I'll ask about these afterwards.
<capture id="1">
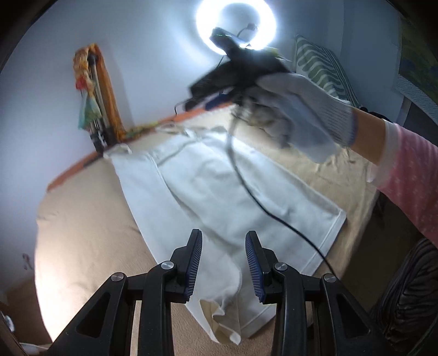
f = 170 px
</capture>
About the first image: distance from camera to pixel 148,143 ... 42.2 centimetres
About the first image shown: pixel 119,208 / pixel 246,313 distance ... 27.5 centimetres
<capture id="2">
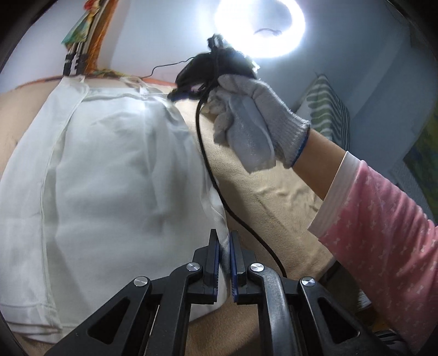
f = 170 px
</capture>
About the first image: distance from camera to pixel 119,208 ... 27.5 centimetres
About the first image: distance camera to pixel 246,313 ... 16.3 centimetres
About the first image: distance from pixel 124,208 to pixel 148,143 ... 22.0 centimetres
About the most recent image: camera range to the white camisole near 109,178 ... 14.4 centimetres
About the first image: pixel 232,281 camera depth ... 19.1 centimetres
